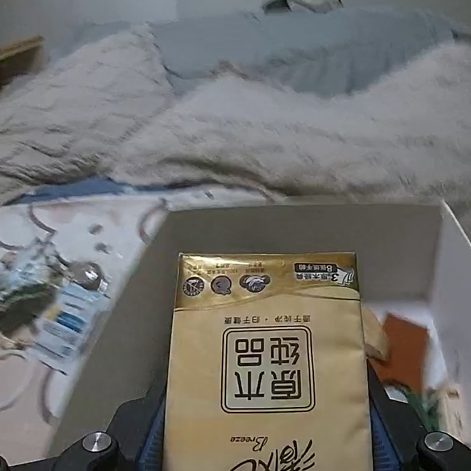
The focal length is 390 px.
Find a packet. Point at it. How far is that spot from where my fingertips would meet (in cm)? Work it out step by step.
Where the fingertips would meet: pixel (270, 377), depth ≈ 12.9 cm
Packet: pixel (269, 433), depth ≈ 8.7 cm
Ahead = object depth - fingertip depth = 8.7 - 12.9 = -4.2 cm
Right of the fingertips ≈ -0.1 cm
Down from the fingertips ≈ 0.2 cm
Distance = sqrt(ahead^2 + right^2 + down^2) = sqrt((-4.2)^2 + (-0.1)^2 + 0.2^2) = 4.2 cm
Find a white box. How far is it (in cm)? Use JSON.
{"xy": [422, 271], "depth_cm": 36.4}
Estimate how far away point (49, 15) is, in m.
1.03
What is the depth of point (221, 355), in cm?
9.7
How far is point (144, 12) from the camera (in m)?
1.04
